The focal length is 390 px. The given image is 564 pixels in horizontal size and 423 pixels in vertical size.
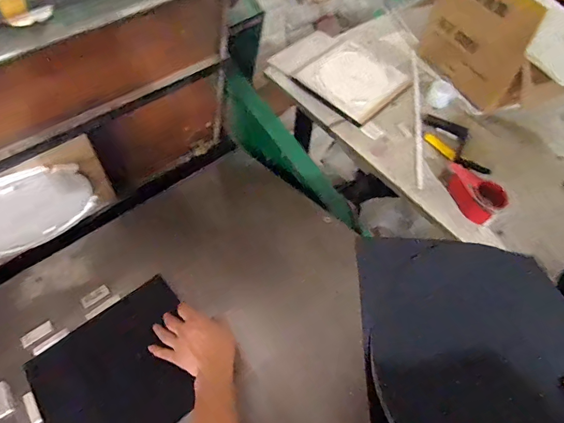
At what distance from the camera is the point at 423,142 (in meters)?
1.018

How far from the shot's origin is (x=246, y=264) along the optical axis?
2.521ft

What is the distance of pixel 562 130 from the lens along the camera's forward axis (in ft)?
3.562

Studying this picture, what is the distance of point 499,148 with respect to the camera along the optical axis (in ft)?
3.393

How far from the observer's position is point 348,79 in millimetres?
1101

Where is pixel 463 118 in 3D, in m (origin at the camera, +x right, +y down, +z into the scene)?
(0.509, -0.262, 1.077)

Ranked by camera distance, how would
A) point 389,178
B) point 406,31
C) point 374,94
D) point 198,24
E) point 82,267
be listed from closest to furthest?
point 198,24, point 82,267, point 389,178, point 374,94, point 406,31

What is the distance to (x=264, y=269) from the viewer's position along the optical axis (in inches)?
29.68

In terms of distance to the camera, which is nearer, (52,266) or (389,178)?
(52,266)

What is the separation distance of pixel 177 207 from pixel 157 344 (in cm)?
35.4

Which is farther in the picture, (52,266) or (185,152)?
(185,152)

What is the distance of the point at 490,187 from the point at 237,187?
0.595 metres

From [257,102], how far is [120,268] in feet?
1.513

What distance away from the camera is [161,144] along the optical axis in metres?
1.009

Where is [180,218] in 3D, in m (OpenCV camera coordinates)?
(-0.229, 0.016, 0.884)

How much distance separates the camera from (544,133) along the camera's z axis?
1.083m

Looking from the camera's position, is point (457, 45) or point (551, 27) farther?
point (457, 45)

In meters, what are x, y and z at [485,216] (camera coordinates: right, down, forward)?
(0.473, 0.013, 0.892)

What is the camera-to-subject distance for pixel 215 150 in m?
1.093

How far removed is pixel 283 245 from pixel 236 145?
0.410 metres

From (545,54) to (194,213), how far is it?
899 mm

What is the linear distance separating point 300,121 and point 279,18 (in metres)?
0.694

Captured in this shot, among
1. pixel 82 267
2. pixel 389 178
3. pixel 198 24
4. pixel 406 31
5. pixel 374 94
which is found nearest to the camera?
pixel 198 24
